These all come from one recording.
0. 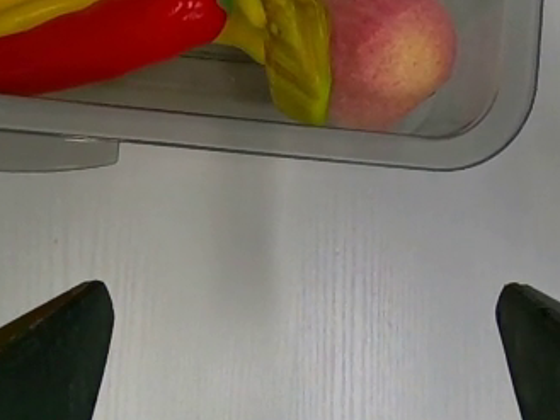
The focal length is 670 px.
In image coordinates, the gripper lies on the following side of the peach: left.
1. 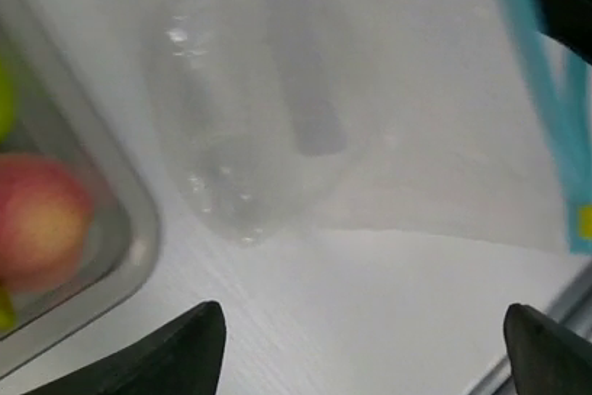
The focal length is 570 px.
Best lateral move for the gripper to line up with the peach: left.
